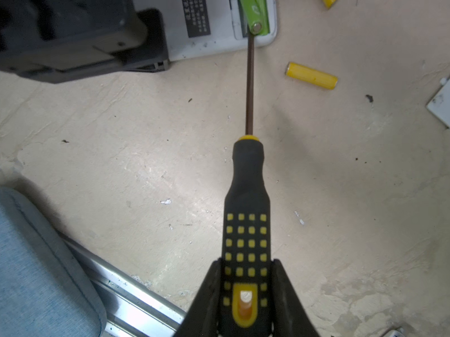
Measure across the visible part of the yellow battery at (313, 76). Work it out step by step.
Actual span ≈ 4.3 cm
Edge pixels: (287, 68), (336, 84)
Span in pixels = √((336 - 287)² + (84 - 68)²) = 52 px
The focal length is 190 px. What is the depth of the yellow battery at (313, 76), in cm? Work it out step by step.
Depth = focal length × actual span / span in pixels = 190 × 4.3 / 52 = 15.7 cm
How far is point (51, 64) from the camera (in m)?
0.078
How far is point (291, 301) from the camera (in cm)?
6.0
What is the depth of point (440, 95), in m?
0.167
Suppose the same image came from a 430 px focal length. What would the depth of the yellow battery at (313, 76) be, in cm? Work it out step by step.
Depth = focal length × actual span / span in pixels = 430 × 4.3 / 52 = 35.6 cm
